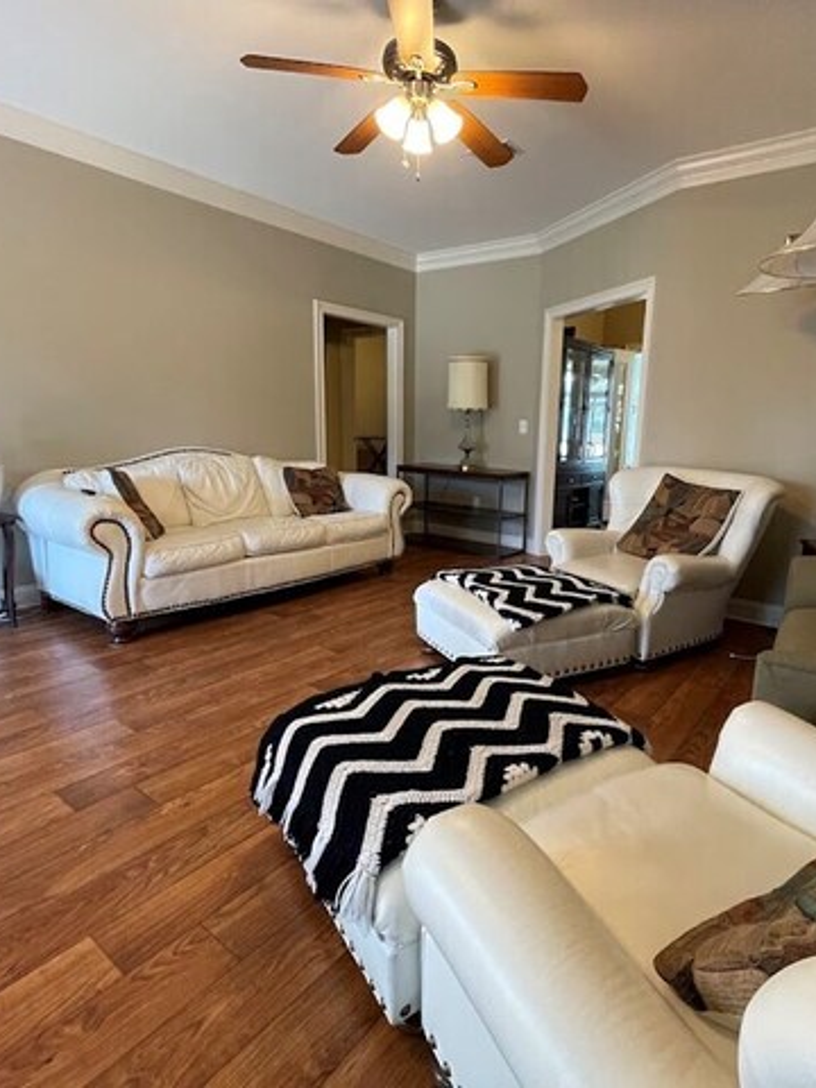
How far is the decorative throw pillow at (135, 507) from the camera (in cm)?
323.9
